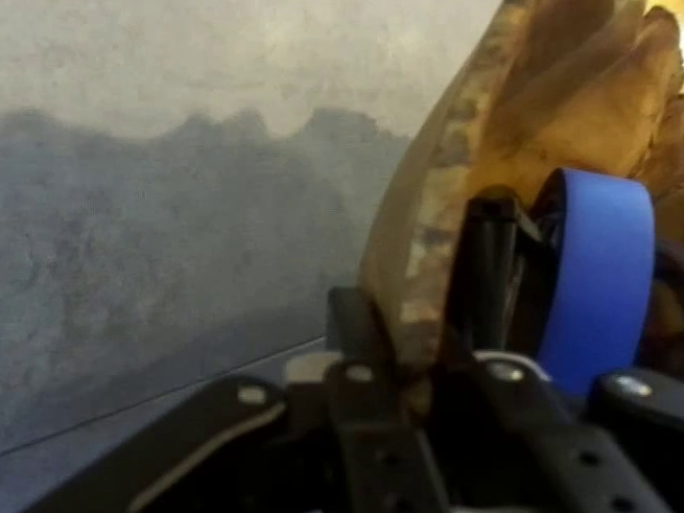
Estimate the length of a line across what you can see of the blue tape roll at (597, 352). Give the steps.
Real size ≈ 2.4 cm
Opposite edges: (557, 281), (651, 284)
Size in pixels = sqrt((651 - 557)^2 + (284 - 281)^2) = 94 px
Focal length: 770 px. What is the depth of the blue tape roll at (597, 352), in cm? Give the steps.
Depth = focal length * real size / size in pixels = 770 * 2.4 / 94 = 19.7 cm
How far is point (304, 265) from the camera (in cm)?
31.4
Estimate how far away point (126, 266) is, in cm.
24.0
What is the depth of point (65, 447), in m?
0.225
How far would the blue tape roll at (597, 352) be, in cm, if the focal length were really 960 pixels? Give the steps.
Depth = focal length * real size / size in pixels = 960 * 2.4 / 94 = 24.5 cm
